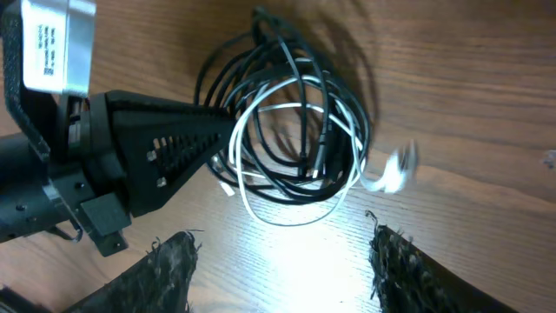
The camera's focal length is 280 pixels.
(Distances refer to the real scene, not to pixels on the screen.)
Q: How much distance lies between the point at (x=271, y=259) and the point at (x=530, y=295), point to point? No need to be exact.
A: 0.22 meters
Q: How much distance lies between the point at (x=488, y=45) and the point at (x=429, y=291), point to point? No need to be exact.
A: 0.21 meters
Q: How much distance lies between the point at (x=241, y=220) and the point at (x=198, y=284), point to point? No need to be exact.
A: 0.11 meters
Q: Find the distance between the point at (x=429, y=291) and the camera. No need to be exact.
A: 0.06 meters
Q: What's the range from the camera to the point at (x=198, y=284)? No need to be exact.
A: 0.35 meters
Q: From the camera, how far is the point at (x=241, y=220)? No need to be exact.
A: 0.30 meters
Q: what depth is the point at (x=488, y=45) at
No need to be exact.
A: 0.20 meters
